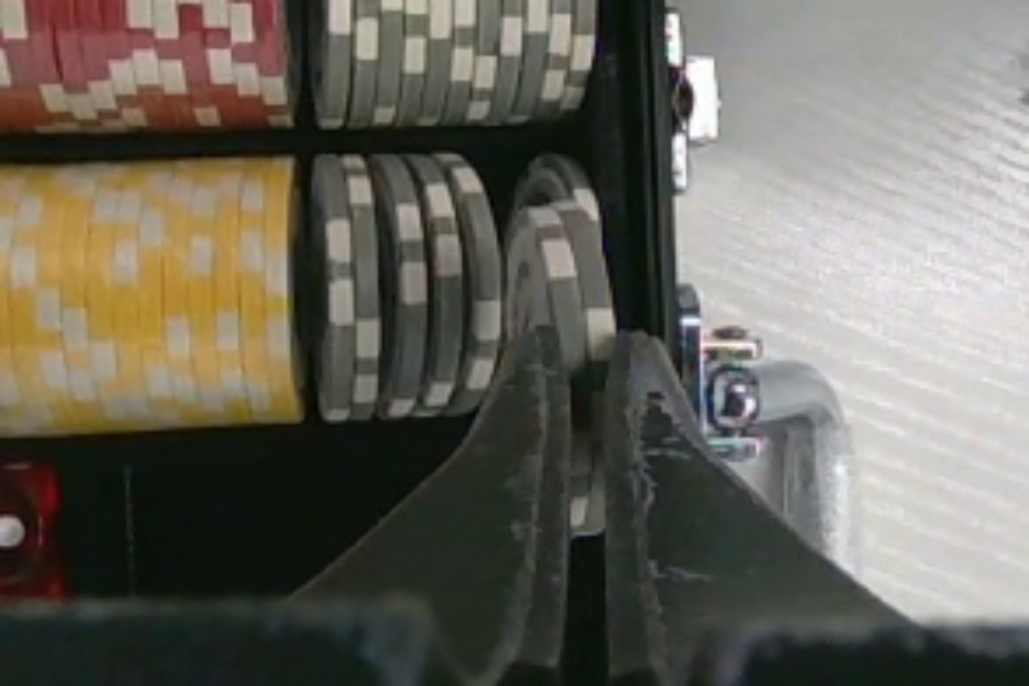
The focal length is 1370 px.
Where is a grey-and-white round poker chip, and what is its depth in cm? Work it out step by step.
Pixel: (397, 187)
Opposite edges: (398, 158), (406, 414)
Size in pixels = √((406 − 398)² + (414 − 158)²) = 256 px
Physical size ≈ 3.7 cm
Depth = focal length × physical size / size in pixels = 1370 × 3.7 / 256 = 19.8 cm
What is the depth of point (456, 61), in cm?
19.4
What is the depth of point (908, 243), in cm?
24.7
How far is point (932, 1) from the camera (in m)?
0.25
